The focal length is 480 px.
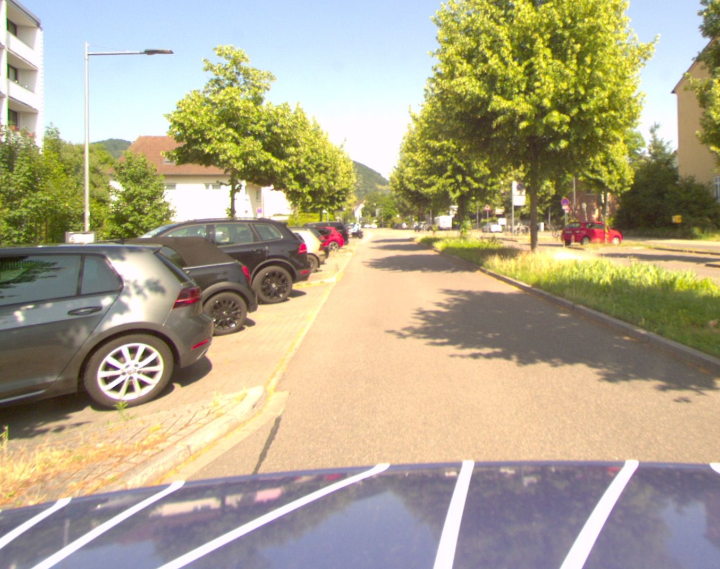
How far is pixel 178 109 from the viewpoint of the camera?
11.8 m

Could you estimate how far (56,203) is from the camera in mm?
21655

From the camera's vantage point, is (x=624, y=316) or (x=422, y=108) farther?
(x=422, y=108)

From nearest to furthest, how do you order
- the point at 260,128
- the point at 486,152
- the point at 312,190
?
the point at 260,128 < the point at 486,152 < the point at 312,190

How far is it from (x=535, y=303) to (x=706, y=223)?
2555 centimetres

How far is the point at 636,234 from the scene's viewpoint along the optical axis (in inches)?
1310

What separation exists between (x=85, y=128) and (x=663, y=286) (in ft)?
57.5

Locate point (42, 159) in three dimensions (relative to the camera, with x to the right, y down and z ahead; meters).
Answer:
(-11.48, -4.87, 20.91)

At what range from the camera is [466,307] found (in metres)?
8.98

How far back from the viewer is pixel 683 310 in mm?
6169

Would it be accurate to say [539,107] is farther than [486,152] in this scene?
No

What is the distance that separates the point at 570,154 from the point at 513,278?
14.6 feet

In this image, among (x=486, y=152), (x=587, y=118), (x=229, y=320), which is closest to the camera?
(x=229, y=320)

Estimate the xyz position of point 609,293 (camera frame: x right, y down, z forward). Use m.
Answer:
(4.13, 0.19, 7.40)

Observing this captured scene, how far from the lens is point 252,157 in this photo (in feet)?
38.7

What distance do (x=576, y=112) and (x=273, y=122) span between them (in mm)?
7202

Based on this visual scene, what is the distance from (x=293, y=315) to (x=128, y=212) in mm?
28676

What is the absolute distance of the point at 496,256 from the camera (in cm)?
1520

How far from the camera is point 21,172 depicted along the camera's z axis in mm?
20650

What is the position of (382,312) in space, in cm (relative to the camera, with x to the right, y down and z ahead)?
(51, 49, 925)

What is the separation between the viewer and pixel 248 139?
40.4 feet

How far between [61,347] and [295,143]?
9.34 metres
